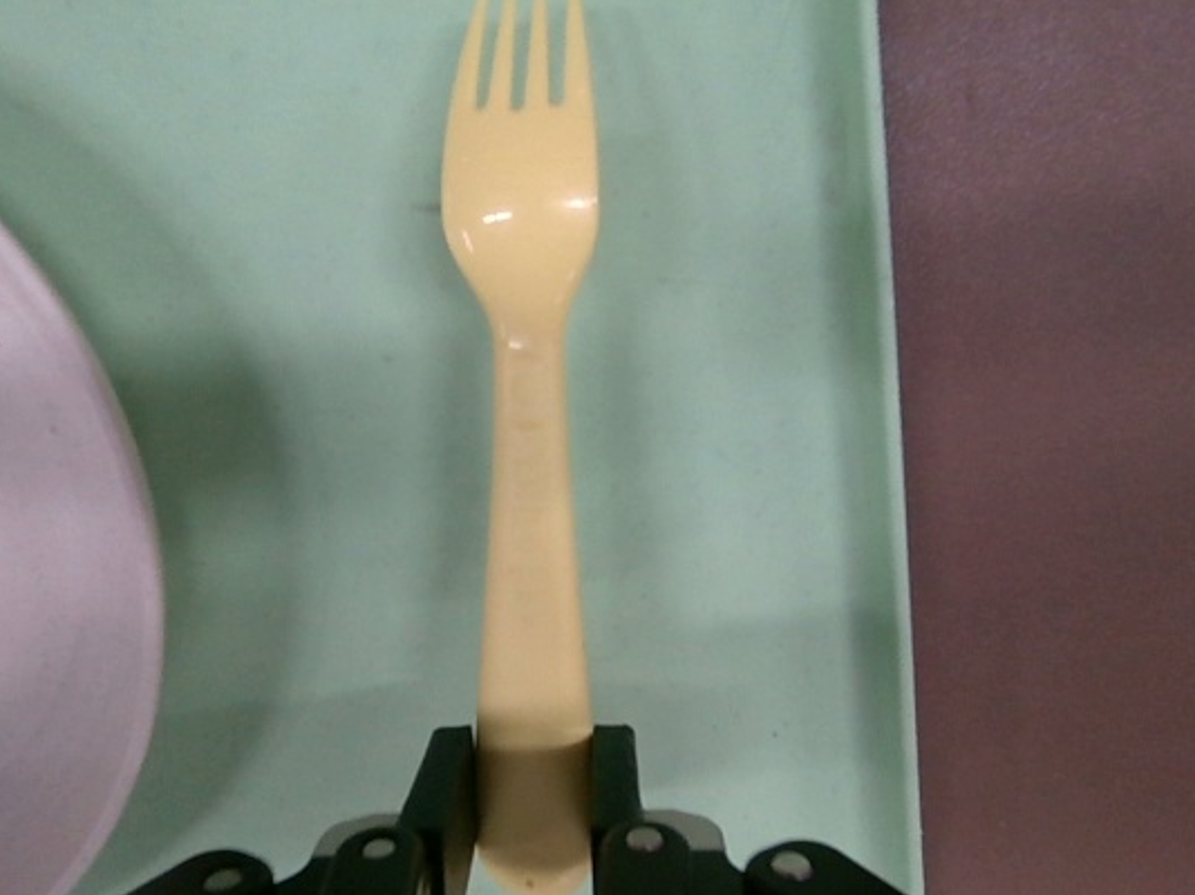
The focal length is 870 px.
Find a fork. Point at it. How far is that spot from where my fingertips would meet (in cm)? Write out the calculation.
Where the fingertips would meet: at (532, 775), depth: about 16.4 cm
Fork: at (527, 432), depth: about 15.2 cm
Ahead = object depth - fingertip depth = 15.2 - 16.4 = -1.2 cm
Right of the fingertips: about 0.0 cm
Down from the fingertips: about -6.4 cm
Straight-line distance = sqrt(ahead^2 + right^2 + down^2) = sqrt((-1.2)^2 + 0.0^2 + (-6.4)^2) = 6.5 cm
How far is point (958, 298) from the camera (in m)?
0.172
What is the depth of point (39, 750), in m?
0.181
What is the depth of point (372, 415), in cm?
17.1
